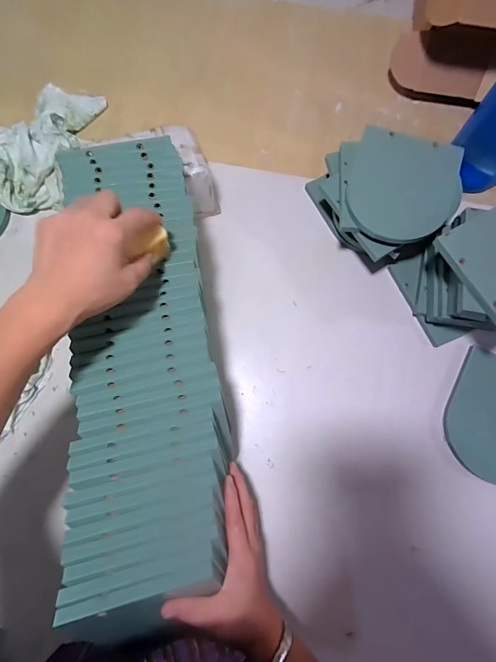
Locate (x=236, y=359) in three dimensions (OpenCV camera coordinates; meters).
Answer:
(-0.018, 0.045, 0.474)

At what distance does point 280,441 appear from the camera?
44.6 cm

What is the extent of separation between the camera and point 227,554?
12.44 inches

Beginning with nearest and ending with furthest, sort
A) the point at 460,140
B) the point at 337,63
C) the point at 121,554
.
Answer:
the point at 121,554, the point at 460,140, the point at 337,63

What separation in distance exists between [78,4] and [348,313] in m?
0.879

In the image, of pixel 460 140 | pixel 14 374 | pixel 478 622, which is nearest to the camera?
pixel 14 374

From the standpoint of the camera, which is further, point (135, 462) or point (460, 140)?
point (460, 140)

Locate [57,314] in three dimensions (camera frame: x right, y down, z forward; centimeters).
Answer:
(-15.4, -1.3, 25.0)

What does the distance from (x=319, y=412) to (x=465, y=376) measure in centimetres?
22.8

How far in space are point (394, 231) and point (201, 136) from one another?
1.295 feet

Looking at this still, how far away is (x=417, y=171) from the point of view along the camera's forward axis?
1.512 feet

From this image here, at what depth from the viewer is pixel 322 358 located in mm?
476

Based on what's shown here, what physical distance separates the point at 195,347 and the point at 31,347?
0.478ft

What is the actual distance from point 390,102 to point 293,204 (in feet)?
0.970

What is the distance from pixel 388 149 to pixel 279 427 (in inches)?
17.43

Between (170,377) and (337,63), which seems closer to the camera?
(170,377)

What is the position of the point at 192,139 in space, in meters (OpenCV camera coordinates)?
(-0.084, -0.285, 0.471)

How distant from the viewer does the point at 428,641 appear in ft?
1.252

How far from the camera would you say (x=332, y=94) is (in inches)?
24.45

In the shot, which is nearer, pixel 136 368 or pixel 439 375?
pixel 136 368

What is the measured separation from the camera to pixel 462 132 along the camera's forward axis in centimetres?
52.2

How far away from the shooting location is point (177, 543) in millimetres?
289

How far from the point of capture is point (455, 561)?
40.6 cm
